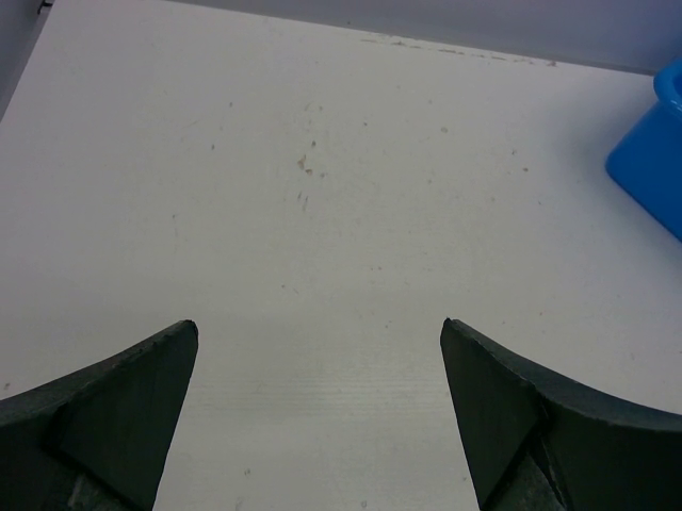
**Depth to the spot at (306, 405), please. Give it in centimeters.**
33.9 centimetres

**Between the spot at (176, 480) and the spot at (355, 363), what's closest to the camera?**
The spot at (176, 480)

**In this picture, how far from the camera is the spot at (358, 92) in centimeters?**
50.1 centimetres

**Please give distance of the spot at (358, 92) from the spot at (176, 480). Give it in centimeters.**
43.8 centimetres

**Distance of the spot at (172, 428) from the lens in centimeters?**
12.6 centimetres

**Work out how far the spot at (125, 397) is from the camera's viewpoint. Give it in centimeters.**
9.7 centimetres

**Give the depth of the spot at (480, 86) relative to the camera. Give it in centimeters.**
54.4 centimetres

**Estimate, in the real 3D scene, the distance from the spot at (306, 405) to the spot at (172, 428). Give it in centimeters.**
22.5 centimetres

